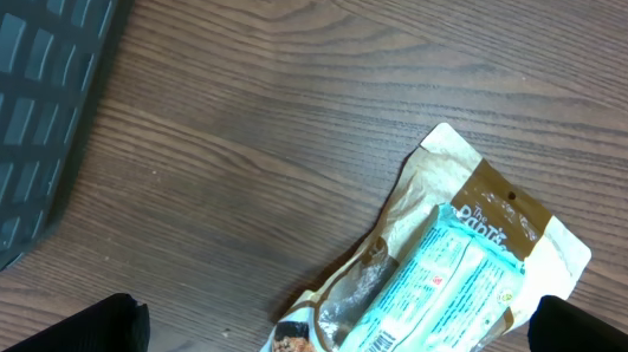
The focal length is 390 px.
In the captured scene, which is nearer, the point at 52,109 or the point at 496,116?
the point at 52,109

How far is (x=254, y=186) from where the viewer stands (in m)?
0.300

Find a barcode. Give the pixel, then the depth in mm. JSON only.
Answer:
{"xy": [382, 346], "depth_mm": 252}

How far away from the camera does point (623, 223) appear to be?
0.976ft

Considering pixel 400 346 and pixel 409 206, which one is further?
pixel 409 206

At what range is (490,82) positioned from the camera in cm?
29.4

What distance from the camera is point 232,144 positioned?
0.299 metres

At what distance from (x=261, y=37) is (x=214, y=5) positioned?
43 millimetres

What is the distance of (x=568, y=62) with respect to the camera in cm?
29.2

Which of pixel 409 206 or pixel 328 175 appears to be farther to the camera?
pixel 328 175

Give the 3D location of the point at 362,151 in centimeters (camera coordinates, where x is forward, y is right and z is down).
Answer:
(29.8, 3.8, -1.9)

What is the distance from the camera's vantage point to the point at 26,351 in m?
0.066

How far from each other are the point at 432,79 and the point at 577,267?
180mm

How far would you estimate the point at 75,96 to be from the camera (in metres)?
0.245

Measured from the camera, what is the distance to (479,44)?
29.3cm

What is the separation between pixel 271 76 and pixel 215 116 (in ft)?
0.173

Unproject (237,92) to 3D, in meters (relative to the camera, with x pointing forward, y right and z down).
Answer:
(0.297, -0.059, -0.064)

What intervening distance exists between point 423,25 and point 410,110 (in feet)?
0.215
